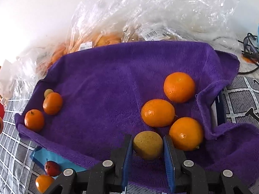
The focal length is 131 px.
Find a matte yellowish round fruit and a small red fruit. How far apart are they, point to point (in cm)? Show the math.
Matte yellowish round fruit: at (148, 145), depth ≈ 10.3 cm
Small red fruit: at (51, 168), depth ≈ 12.2 cm
Difference in the image plane ≈ 13.6 cm
Depth difference = 12.2 - 10.3 = 1.9 cm
Straight-line distance = √(difference in the image plane² + depth difference²) = √(13.6² + 1.9²) = 13.7 cm
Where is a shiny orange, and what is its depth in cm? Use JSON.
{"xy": [186, 133], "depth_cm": 11.2}
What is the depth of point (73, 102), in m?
0.198
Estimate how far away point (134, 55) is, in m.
0.226
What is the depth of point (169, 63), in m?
0.209
